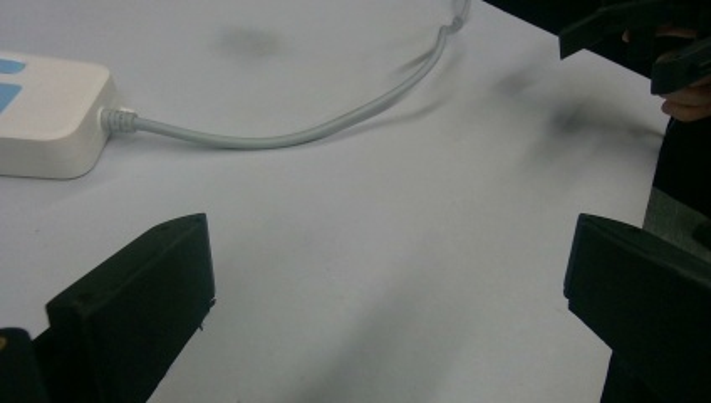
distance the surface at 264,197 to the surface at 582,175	26.1 centimetres
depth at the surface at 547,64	43.4 centimetres
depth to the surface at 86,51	26.6 centimetres
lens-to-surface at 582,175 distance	30.4 centimetres
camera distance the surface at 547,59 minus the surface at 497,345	25.8 centimetres
